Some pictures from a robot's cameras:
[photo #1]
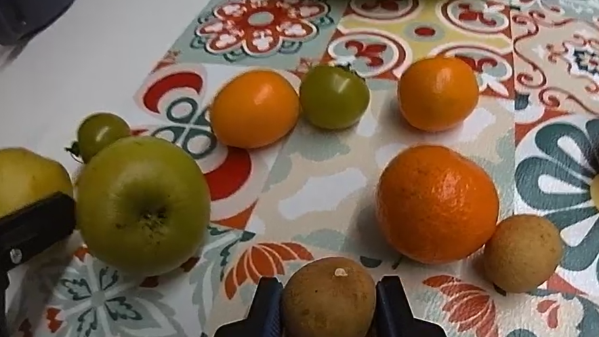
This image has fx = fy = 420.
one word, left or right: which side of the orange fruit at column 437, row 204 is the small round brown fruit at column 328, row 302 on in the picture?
left

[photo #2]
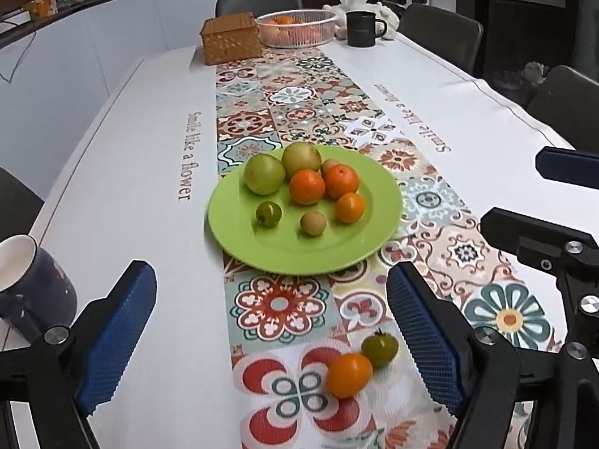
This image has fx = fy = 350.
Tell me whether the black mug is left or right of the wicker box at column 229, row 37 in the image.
right

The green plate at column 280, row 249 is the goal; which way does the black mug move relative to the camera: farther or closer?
closer

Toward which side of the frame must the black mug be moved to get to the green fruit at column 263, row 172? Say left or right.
left

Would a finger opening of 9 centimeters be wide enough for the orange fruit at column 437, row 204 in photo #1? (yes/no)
yes

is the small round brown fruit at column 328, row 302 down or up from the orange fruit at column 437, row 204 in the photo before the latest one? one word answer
down

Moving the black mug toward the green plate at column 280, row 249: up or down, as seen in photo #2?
down

